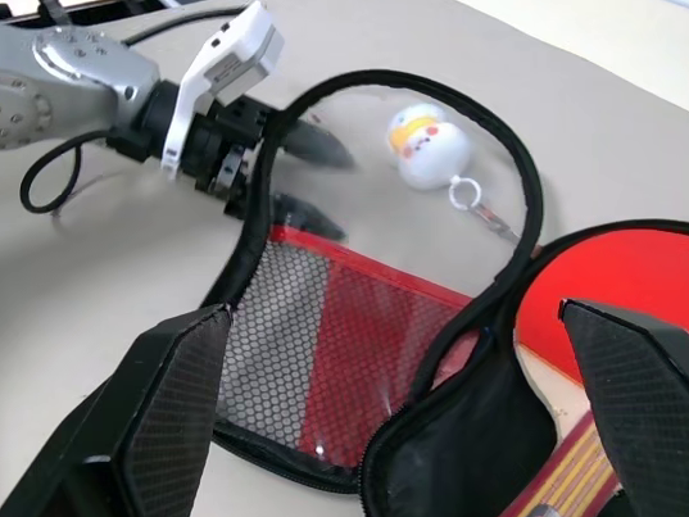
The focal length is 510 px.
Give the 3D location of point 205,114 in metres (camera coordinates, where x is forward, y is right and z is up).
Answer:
(0.319, -0.087, 0.090)

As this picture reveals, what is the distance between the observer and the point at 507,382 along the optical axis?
0.816ft

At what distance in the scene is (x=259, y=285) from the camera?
296 mm

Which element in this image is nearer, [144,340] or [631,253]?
[144,340]

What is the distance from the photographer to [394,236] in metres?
0.34

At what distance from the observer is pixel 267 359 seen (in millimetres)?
265

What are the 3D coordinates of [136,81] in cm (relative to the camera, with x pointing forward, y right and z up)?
(30.6, -12.5, 10.7)

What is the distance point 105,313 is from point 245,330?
0.303 feet

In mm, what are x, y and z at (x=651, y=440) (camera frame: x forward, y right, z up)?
(75, 46, -27)

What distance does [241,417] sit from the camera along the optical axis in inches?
9.64

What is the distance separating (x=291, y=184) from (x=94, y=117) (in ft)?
0.44

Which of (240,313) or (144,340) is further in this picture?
(240,313)

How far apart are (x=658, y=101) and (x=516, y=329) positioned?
1.110 ft

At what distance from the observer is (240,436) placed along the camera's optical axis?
0.780ft

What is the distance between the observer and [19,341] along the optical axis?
0.946ft

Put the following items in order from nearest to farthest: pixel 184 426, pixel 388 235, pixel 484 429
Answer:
1. pixel 184 426
2. pixel 484 429
3. pixel 388 235

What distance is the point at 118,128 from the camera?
0.32 metres

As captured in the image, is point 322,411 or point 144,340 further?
point 322,411

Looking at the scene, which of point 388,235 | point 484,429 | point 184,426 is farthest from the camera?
point 388,235

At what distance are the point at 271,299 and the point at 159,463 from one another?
0.22 m

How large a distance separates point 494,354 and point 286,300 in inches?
4.60

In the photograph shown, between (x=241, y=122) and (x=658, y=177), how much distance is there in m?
0.32

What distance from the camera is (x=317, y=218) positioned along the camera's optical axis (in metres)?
0.35
